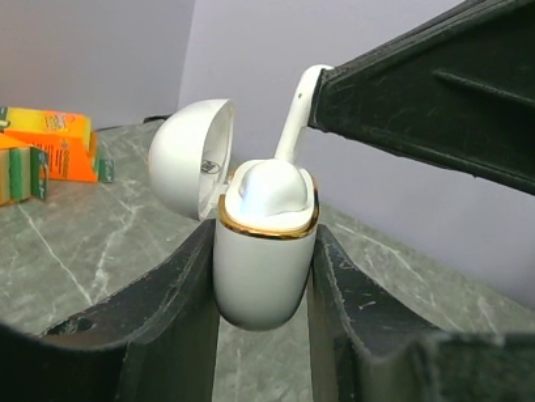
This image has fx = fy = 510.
In the real world, how wide is the lid near (190, 151) (centimeters)? Roughly is fine. Spell it out. Answer: Two centimetres.
Tell me how far into the scene the lid near (190, 151) sits, measured from the camera. (in centimeters) Roughly is fine. Spell it out. Answer: Thirteen centimetres.
